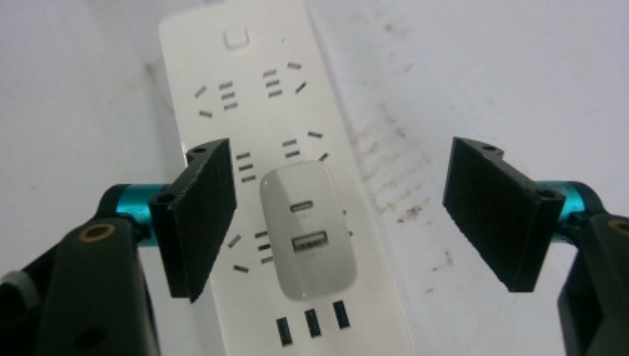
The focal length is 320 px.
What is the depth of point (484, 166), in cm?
9.1
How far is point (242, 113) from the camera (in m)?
0.174
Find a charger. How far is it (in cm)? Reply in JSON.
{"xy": [309, 229], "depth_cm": 15.8}
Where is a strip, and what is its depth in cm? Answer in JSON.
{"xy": [245, 82], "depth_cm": 17.8}
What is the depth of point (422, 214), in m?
0.187
